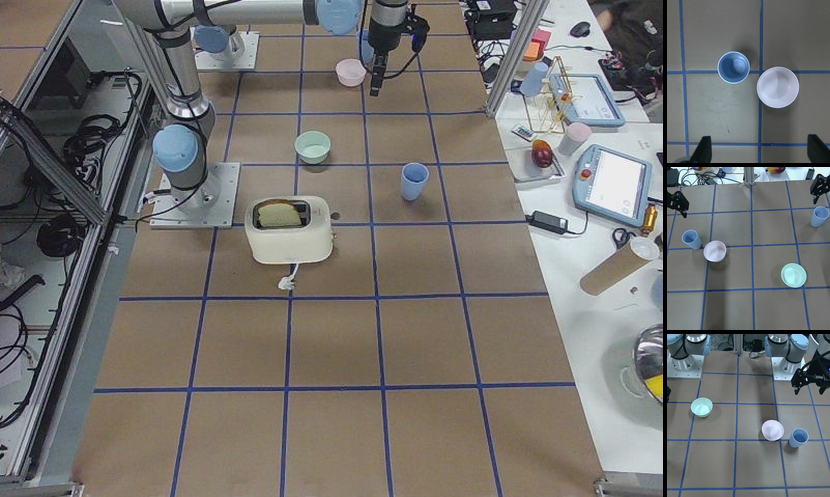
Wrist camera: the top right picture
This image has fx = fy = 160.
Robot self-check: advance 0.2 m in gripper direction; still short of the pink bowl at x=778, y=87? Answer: Yes.
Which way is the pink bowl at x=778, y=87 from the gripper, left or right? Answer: Right, I think.
